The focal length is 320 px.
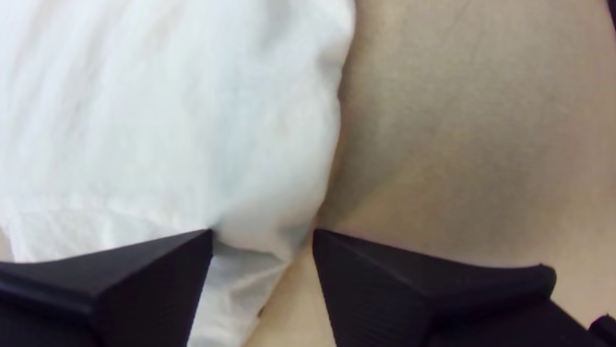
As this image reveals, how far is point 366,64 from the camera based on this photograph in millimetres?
106

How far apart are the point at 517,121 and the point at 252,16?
0.109 metres

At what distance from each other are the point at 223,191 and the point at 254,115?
0.030 metres

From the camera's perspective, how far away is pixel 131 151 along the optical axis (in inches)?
4.65

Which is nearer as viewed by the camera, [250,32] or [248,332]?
[250,32]

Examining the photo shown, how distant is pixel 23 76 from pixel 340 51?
0.179m

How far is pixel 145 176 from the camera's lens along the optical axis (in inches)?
4.67

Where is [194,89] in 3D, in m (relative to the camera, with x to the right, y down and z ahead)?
(-0.043, -0.032, 0.112)

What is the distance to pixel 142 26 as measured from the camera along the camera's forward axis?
111 millimetres

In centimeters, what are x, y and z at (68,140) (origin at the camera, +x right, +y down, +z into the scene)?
(-11.8, -1.5, 12.4)

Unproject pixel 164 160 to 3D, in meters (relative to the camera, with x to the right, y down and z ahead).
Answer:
(-0.057, -0.005, 0.117)

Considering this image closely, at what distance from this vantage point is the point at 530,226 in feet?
0.362

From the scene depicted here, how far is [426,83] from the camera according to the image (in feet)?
0.344

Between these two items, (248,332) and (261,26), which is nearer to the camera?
(261,26)

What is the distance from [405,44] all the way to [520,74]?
50 millimetres

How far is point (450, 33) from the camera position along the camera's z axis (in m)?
0.100

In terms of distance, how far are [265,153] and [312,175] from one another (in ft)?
0.057

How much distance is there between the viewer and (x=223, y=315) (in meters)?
0.115

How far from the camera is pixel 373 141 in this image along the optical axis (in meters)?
0.112
